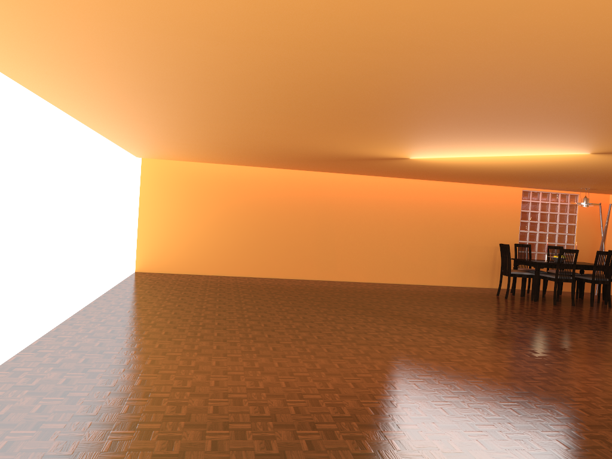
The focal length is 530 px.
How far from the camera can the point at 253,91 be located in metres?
3.03

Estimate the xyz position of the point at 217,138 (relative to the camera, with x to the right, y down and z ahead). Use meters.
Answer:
(-0.85, -0.88, 5.09)

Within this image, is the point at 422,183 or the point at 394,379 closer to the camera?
the point at 394,379

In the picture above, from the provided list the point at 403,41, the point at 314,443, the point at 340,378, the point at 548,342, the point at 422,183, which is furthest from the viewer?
the point at 422,183

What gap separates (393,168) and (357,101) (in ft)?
12.8

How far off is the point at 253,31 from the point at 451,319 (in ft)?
14.8

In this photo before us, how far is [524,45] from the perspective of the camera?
78.7 inches

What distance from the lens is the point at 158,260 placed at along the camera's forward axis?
819 centimetres

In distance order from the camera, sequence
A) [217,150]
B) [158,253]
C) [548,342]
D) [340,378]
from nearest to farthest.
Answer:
[340,378]
[548,342]
[217,150]
[158,253]

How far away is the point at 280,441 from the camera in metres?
2.39

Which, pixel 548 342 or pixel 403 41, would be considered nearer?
pixel 403 41

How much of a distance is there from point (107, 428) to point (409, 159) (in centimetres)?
427

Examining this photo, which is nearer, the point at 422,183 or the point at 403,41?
the point at 403,41

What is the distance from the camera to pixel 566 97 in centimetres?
272

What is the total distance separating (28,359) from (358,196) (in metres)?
6.05

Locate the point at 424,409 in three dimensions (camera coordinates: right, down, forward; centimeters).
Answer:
(65, 99, 292)

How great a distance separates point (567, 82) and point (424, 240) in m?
6.50

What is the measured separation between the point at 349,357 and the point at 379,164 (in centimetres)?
312

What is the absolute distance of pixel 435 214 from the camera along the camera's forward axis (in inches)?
349

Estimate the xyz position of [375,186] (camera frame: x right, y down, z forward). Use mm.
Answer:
(1141, -700, 8686)

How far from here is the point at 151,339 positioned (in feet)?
13.3

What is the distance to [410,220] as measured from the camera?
28.9ft

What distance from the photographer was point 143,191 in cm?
812
